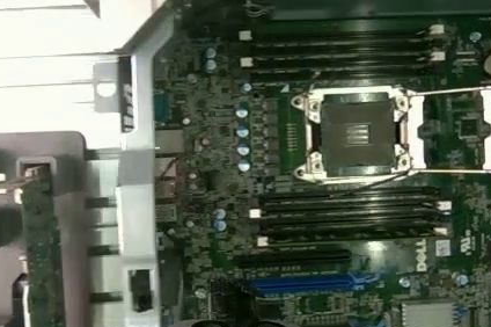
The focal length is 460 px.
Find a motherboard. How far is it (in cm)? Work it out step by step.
Pixel: (343, 162)
Edge pixels: (342, 21), (342, 322)
Apparent size = 322 - 21 = 301 px
Physical size ≈ 24.0 cm
Distance from the camera = focal length · physical size / apparent size = 460 · 24.0 / 301 = 36.7 cm
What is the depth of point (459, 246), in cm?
36.6
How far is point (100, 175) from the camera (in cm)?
37.9
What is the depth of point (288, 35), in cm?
35.6
